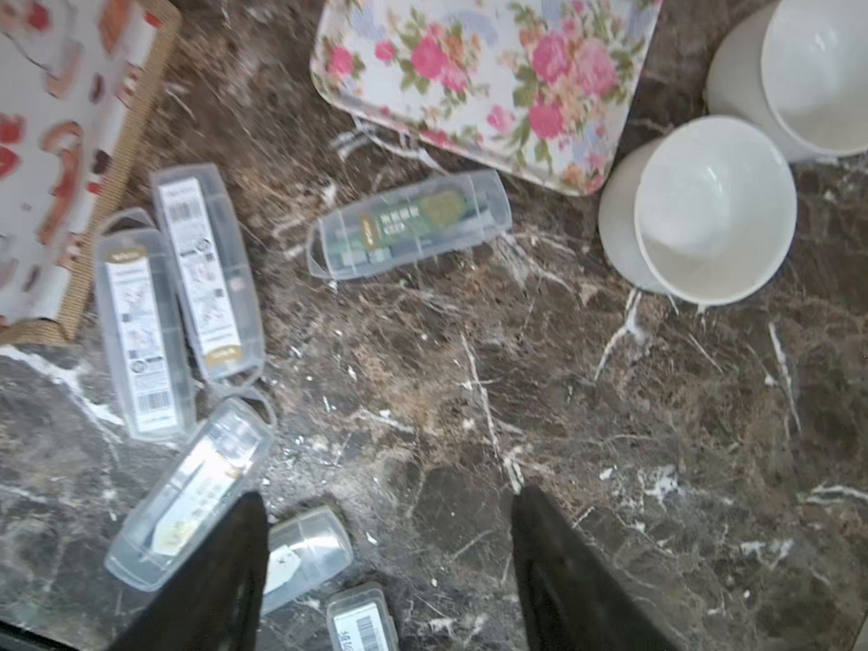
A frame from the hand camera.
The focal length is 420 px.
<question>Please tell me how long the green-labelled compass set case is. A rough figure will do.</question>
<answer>0.14 meters or so.</answer>
